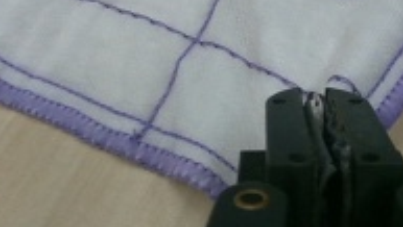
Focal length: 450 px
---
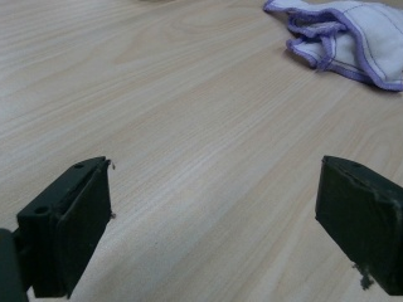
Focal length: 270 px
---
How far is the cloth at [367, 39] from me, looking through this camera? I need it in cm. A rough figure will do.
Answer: ~24 cm
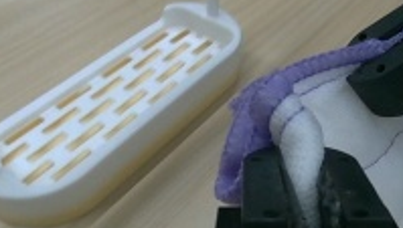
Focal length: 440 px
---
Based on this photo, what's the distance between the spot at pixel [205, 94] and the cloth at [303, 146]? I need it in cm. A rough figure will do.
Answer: ~15 cm
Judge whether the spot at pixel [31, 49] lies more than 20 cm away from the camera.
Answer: yes
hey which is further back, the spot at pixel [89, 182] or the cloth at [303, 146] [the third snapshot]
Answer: the spot at pixel [89, 182]
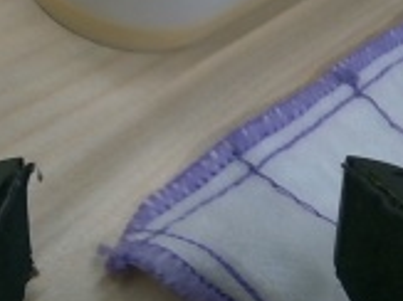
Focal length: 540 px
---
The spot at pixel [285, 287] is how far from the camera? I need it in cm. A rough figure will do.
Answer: ~13 cm
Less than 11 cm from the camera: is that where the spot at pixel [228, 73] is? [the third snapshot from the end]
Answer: no
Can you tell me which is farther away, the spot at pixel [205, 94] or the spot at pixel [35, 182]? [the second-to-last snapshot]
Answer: the spot at pixel [205, 94]
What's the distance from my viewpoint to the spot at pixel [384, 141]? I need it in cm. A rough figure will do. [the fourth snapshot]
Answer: ~16 cm
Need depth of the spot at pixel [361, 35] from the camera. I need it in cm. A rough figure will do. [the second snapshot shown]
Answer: ~24 cm
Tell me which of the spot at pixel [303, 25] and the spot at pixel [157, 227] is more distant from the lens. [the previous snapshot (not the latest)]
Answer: the spot at pixel [303, 25]
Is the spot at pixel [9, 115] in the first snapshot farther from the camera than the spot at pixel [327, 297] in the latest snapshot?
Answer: yes
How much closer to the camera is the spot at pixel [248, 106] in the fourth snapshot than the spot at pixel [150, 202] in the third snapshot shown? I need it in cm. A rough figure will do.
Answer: 6 cm
